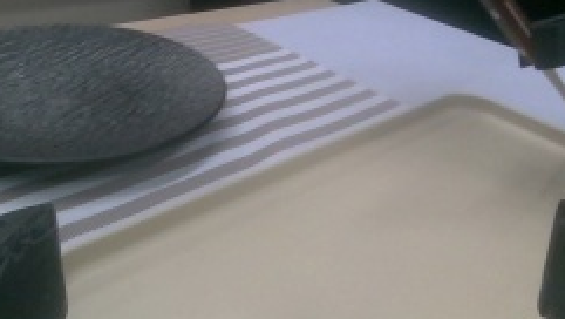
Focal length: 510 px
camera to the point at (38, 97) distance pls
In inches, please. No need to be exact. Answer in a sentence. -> Its depth is about 13 inches.
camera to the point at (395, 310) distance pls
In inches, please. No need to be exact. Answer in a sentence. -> Its depth is about 9 inches.
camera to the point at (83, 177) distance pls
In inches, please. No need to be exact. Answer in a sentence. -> Its depth is about 11 inches.
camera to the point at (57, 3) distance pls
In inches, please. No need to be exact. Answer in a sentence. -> Its depth is about 59 inches.
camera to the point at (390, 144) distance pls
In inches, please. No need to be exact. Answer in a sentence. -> Its depth is about 14 inches.
